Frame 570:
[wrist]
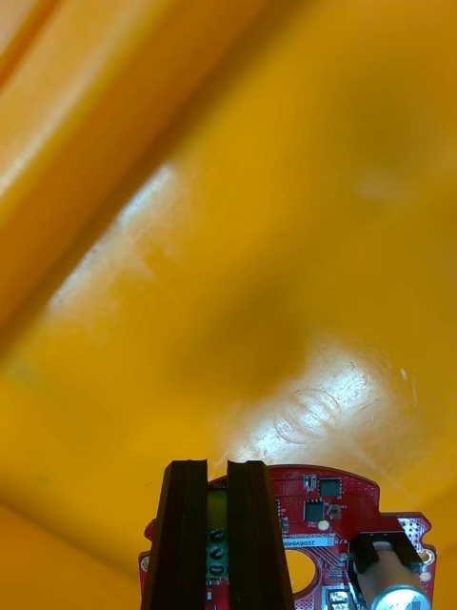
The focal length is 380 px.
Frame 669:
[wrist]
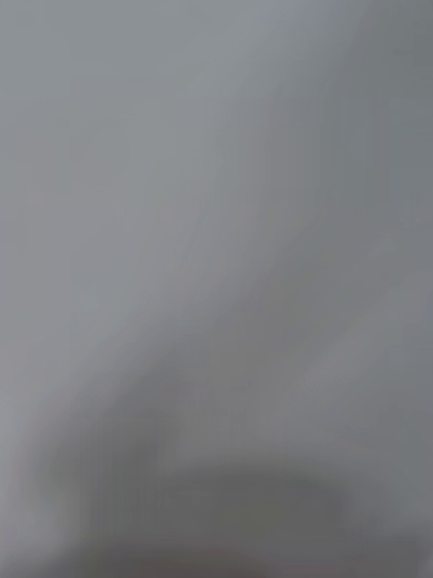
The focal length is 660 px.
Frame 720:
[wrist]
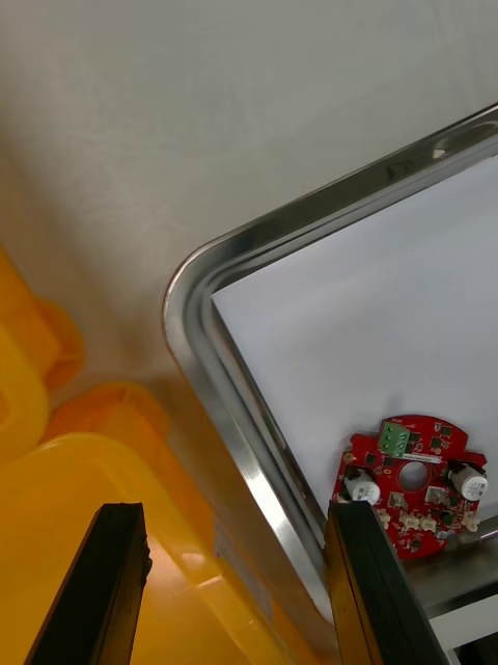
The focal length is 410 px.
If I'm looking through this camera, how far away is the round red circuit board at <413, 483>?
242 mm.

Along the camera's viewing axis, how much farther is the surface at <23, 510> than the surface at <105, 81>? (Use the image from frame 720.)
59 mm.

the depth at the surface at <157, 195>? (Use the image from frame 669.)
114 mm.

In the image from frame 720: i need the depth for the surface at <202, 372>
193 mm.

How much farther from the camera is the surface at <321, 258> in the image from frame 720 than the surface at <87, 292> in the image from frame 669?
94 mm.

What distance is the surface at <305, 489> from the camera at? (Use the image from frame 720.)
245 mm.

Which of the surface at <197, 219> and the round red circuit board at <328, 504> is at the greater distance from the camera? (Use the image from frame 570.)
The surface at <197, 219>.

